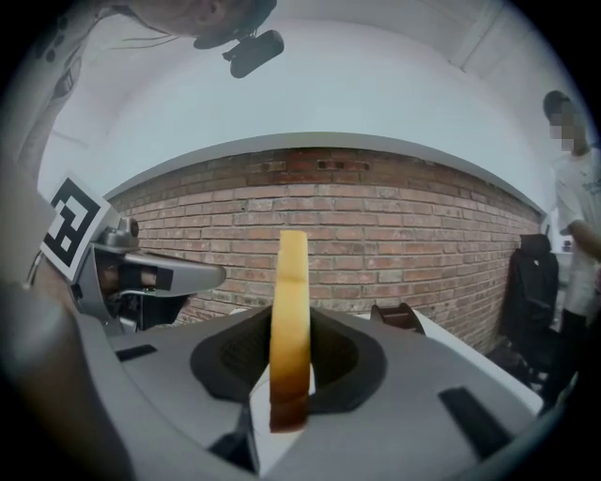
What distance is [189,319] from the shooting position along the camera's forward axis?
58.4 cm

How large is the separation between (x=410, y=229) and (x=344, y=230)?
296 millimetres

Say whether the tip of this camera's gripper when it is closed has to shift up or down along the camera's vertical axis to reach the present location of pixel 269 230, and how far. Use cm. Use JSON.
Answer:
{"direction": "up", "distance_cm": 8.8}

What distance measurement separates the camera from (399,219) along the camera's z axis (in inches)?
19.86

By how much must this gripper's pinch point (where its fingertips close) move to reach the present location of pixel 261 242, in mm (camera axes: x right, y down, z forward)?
(-134, -39, 449)

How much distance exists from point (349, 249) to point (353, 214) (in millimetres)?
136

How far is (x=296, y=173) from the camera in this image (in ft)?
1.80

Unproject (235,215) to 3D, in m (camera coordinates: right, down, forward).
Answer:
(-0.261, -0.101, 0.569)

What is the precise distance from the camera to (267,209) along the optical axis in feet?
1.83

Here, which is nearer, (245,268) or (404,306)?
(404,306)

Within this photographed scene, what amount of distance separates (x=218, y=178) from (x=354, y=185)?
1.978 ft

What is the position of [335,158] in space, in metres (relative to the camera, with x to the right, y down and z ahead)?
(0.162, -0.338, 0.532)

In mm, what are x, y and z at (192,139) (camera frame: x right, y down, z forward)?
(-453, -432, 452)

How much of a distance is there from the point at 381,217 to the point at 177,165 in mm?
970

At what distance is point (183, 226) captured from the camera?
59.5 centimetres

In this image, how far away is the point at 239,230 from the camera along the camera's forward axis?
0.57 m

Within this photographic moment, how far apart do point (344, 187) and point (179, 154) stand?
2.363 ft

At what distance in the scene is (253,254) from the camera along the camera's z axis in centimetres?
55.9

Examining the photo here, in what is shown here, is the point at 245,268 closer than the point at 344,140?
No

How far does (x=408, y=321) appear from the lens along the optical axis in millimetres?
277

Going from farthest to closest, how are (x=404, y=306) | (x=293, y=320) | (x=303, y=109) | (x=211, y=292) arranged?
(x=211, y=292) → (x=303, y=109) → (x=404, y=306) → (x=293, y=320)

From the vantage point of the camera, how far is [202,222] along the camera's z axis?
0.58 metres

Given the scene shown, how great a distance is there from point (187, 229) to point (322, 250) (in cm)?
64.2

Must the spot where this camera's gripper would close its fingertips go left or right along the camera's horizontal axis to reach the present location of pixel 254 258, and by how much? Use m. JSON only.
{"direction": "left", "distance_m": 0.166}

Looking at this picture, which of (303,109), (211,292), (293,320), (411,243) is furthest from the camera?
(211,292)

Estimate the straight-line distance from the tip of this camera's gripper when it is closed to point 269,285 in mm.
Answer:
472

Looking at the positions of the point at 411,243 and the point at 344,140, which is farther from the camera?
the point at 411,243
